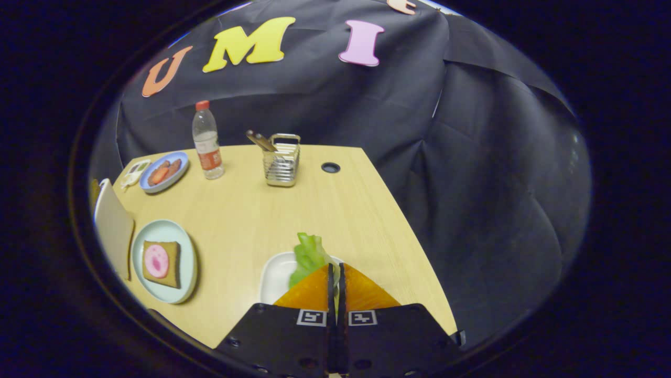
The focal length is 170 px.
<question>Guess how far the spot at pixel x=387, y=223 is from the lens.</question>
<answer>33.8 cm</answer>
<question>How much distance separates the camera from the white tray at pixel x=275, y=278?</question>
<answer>20.8 cm</answer>
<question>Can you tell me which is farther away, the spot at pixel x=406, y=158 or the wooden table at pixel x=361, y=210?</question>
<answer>the spot at pixel x=406, y=158</answer>
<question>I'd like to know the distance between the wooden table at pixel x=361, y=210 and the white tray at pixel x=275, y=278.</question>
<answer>23.4 cm</answer>
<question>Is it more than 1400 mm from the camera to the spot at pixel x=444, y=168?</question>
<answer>no</answer>
